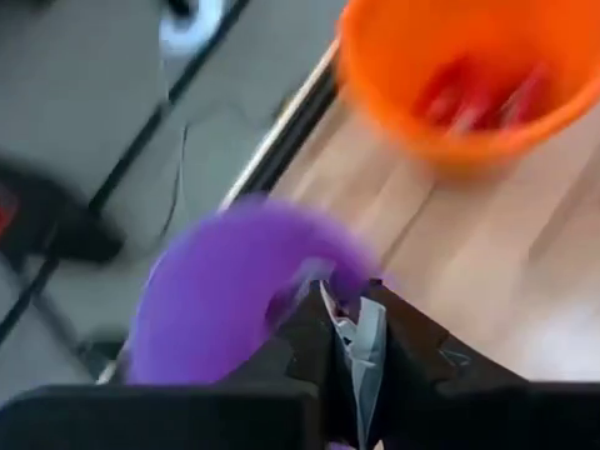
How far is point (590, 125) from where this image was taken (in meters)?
0.325

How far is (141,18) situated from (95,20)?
28.5 centimetres

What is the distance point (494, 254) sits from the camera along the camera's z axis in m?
0.328

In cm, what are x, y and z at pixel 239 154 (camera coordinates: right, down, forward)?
(-21.7, -25.3, 146.6)

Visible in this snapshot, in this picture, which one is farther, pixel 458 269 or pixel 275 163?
pixel 275 163

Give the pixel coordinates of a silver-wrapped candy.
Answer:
(360, 354)

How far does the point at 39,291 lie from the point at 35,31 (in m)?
1.354

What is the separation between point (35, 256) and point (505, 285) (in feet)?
4.435

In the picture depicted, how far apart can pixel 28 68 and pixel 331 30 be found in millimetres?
1575

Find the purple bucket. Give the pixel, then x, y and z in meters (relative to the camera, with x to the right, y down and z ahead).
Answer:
(236, 290), at (-0.053, 0.056, 0.345)

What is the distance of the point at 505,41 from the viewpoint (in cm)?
31.8

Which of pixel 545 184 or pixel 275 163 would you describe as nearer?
pixel 545 184

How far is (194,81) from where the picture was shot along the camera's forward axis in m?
1.625

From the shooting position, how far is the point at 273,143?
1.335 feet

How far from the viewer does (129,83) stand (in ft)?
5.762

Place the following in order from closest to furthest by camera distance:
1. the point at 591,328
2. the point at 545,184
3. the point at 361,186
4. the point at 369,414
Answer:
the point at 369,414 → the point at 591,328 → the point at 545,184 → the point at 361,186

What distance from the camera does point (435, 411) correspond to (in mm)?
54

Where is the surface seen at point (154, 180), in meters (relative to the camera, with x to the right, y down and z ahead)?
(-0.560, -0.171, 1.577)

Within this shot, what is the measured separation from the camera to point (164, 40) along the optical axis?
1.718 metres
